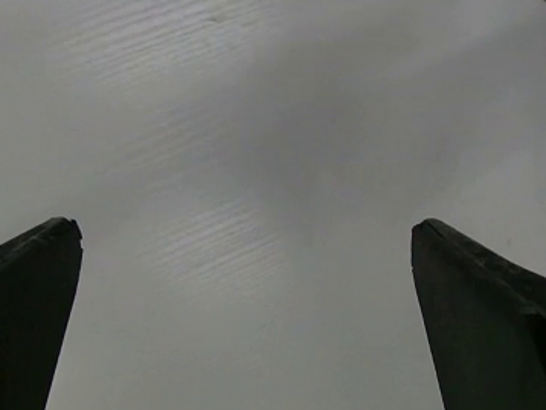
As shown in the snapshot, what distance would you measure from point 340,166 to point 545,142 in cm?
17.8

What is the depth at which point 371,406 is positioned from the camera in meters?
0.41

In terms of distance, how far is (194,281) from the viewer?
33.6 cm

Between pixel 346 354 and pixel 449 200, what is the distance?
0.12 m

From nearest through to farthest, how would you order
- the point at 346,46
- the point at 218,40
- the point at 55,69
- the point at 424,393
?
the point at 55,69, the point at 218,40, the point at 346,46, the point at 424,393

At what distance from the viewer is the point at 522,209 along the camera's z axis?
1.441 ft

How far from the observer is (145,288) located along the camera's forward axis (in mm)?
325

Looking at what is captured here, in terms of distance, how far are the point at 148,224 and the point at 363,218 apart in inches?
5.40

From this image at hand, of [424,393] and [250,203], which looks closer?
[250,203]

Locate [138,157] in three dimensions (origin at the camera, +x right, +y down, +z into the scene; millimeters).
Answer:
(-71, -25, 310)

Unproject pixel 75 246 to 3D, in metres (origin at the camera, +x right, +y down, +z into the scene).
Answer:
(-0.048, 0.010, 0.145)

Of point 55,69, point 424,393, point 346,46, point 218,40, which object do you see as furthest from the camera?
point 424,393

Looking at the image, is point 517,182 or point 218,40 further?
point 517,182

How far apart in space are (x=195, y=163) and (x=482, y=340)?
0.24 meters

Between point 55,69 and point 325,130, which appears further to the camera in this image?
point 325,130

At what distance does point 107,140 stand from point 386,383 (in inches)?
9.67

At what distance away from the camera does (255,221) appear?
0.35 meters

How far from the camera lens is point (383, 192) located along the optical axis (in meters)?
0.38

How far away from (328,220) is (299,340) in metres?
0.08

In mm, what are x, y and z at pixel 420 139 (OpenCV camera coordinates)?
(96, -43, 388)

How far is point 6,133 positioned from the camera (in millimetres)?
281

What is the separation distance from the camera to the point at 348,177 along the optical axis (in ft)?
1.21

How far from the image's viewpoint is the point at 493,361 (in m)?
0.10
